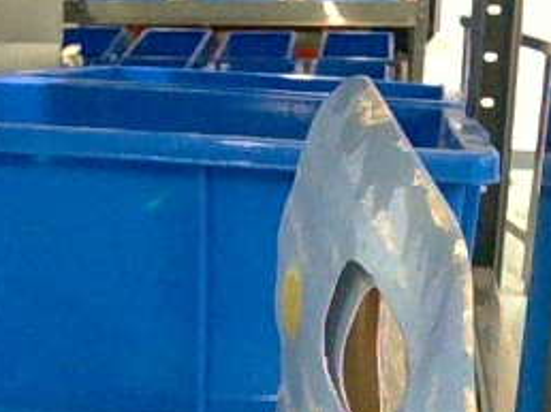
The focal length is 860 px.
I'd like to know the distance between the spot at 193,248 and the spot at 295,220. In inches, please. About 10.5 in
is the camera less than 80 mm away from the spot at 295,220 No
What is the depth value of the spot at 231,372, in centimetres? About 44.0 cm
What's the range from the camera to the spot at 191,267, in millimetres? About 433 mm
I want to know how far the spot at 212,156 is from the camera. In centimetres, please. About 42.2 cm
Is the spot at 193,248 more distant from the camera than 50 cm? No
